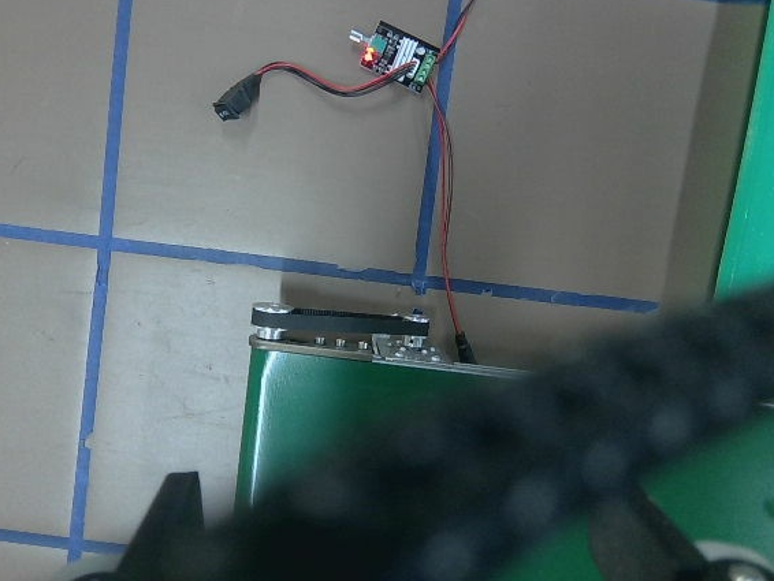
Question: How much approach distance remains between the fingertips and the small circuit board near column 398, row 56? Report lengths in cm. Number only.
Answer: 32.1

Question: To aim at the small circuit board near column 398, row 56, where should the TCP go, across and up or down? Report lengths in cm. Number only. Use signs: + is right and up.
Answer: [+2.7, +16.7]

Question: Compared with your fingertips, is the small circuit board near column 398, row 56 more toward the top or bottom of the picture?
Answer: top

